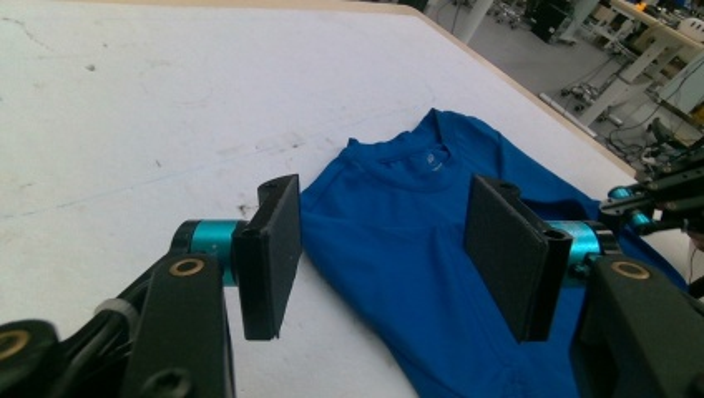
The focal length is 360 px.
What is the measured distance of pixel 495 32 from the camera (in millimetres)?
3282

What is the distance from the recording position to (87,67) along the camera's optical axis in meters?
0.25

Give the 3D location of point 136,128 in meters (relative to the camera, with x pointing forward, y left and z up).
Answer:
(0.229, 0.138, 0.045)

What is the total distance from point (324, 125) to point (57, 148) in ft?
0.59

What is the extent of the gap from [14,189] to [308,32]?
1.074 ft

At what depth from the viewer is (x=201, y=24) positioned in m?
0.34

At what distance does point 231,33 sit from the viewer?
0.35 meters

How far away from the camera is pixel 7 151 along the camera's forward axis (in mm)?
187

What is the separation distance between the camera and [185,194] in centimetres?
20.9

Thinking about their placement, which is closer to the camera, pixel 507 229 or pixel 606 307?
pixel 606 307

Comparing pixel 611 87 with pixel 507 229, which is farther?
pixel 611 87

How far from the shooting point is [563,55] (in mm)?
3608

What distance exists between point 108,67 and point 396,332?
0.27 meters

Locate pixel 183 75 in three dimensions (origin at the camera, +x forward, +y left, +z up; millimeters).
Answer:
(281, 132, 97)

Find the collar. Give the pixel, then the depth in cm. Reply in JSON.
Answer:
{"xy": [430, 158], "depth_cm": 32.0}

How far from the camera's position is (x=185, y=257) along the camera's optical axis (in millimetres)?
71

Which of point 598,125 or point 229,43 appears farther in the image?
point 598,125

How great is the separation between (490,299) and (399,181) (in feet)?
0.35
